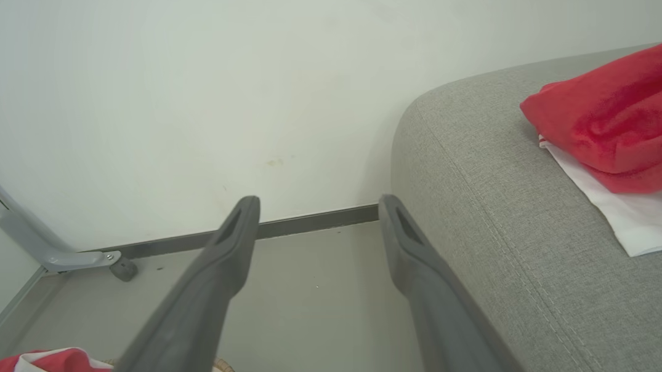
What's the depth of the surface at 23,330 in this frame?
658 millimeters
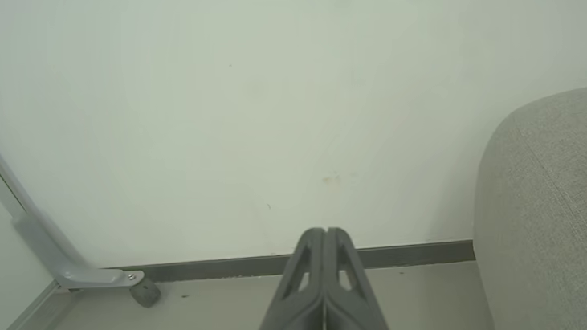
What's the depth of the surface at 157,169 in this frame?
771 millimeters
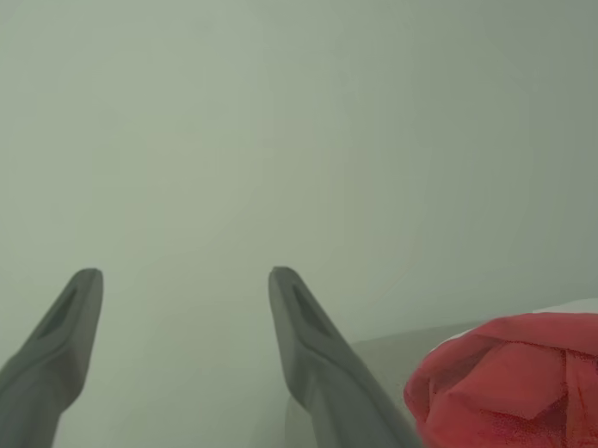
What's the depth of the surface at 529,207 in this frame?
639 millimeters
